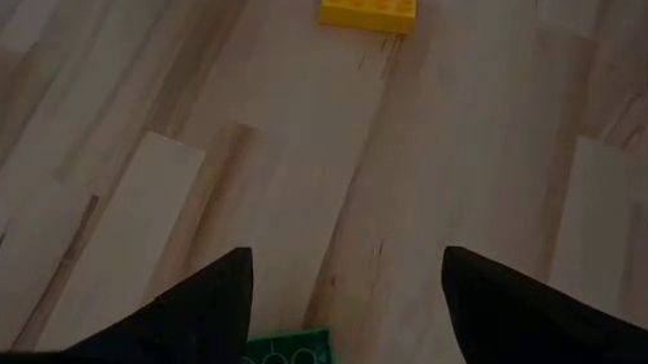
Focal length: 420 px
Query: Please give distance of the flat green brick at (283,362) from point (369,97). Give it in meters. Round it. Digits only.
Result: 0.18
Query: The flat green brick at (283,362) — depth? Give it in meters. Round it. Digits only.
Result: 0.22
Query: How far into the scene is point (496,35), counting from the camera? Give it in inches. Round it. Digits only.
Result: 12
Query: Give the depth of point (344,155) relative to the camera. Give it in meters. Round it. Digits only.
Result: 0.28
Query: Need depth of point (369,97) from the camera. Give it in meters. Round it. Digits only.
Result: 0.29
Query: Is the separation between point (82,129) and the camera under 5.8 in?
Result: Nope.
